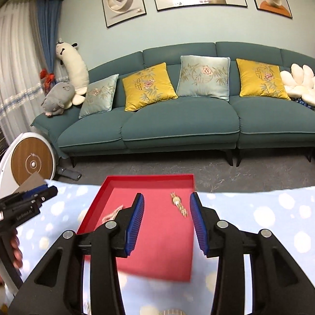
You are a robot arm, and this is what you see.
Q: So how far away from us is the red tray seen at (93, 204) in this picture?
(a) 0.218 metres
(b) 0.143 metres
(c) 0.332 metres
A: c
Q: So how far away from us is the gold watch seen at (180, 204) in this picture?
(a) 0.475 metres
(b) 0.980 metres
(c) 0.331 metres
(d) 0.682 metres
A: c
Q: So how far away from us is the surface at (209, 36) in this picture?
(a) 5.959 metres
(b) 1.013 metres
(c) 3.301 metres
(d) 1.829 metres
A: b
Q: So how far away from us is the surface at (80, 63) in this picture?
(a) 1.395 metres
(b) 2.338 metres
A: a
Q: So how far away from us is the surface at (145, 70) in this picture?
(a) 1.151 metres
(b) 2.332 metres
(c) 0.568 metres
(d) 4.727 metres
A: a
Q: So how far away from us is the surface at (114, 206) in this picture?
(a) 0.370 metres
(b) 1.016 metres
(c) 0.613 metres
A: a
